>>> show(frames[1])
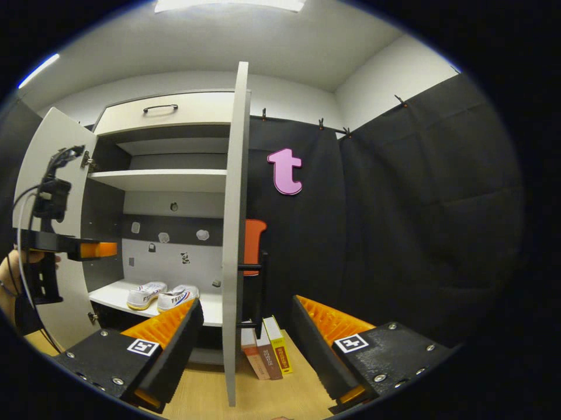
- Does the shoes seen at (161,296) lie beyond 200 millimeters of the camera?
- yes
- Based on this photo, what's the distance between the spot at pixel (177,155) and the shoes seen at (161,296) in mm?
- 646 millimeters
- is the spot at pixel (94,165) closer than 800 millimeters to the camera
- yes
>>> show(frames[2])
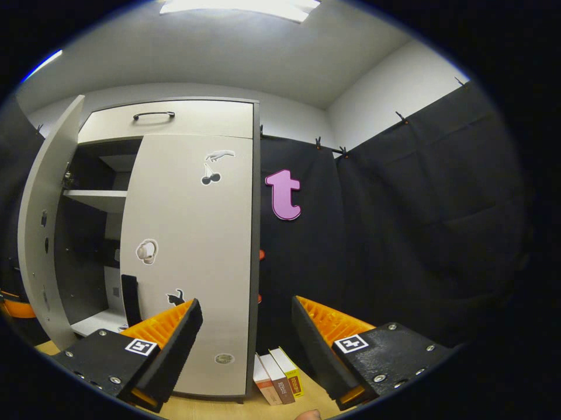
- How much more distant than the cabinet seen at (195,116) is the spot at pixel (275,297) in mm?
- 358 millimeters
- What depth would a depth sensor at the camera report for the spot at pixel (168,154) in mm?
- 313 millimeters
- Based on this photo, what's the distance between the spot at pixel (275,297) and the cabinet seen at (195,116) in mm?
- 800 millimeters
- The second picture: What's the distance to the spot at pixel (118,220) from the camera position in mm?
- 488 millimeters
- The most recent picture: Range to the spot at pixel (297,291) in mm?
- 773 millimeters
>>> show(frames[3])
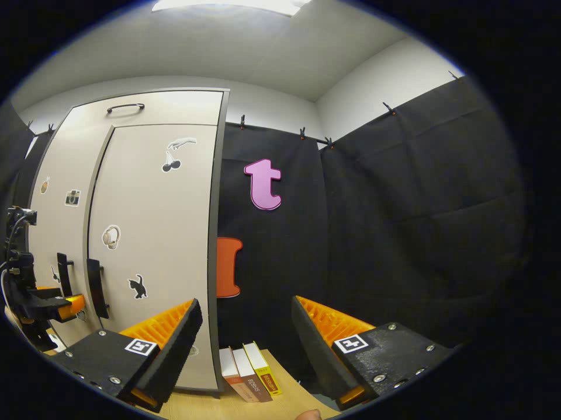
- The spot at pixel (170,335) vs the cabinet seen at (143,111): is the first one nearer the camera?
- yes
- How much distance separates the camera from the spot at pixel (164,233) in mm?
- 272 millimeters
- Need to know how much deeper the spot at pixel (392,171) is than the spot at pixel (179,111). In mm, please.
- 362 millimeters
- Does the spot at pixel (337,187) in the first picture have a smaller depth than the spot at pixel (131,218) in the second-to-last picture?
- no
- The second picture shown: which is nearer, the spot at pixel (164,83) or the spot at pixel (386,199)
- the spot at pixel (386,199)
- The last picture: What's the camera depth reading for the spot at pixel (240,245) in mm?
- 703 millimeters
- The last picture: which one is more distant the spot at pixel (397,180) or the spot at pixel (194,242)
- the spot at pixel (397,180)
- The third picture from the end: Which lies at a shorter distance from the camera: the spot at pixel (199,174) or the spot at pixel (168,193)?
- the spot at pixel (199,174)
